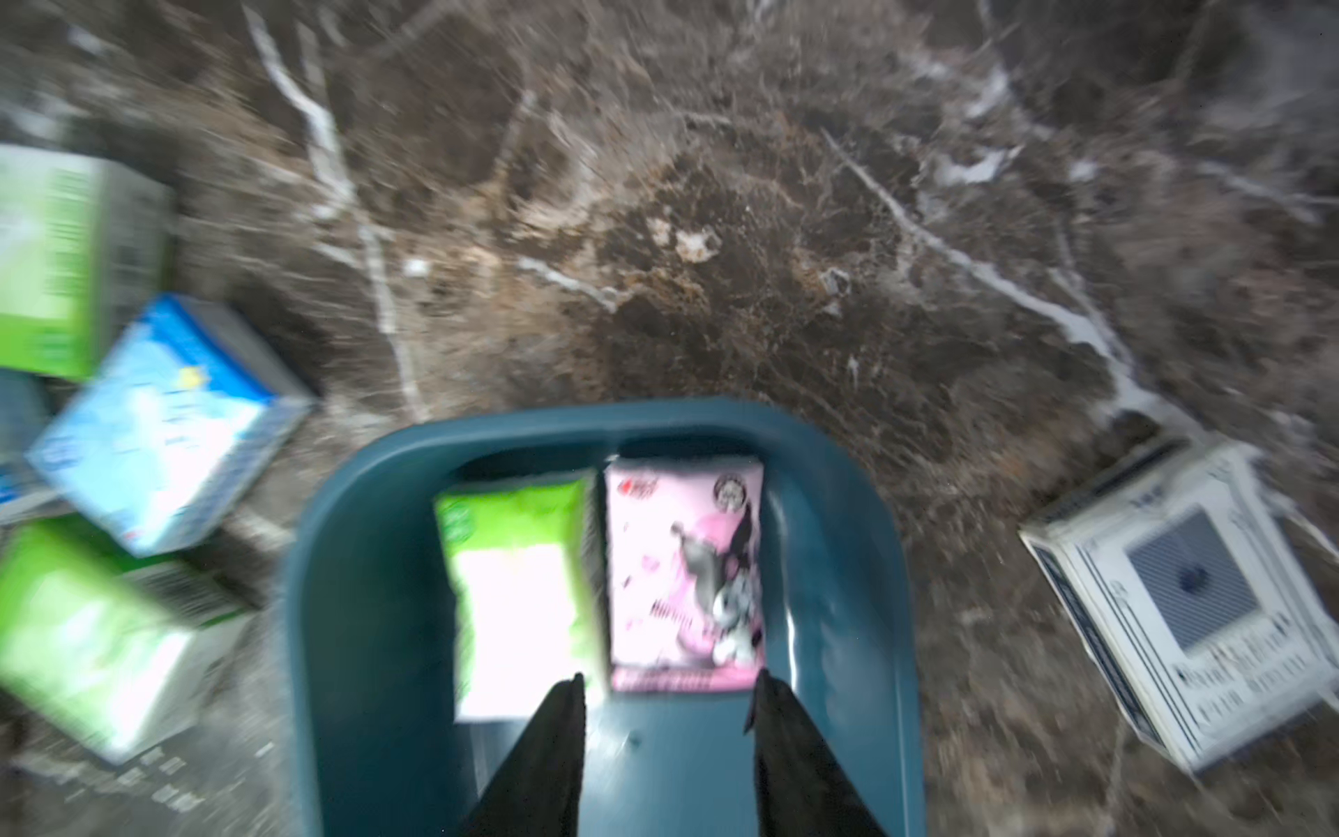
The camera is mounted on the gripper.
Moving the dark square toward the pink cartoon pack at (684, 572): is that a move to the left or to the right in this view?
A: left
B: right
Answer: A
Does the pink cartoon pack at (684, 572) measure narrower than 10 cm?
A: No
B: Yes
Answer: B
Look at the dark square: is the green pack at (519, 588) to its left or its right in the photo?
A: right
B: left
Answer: B
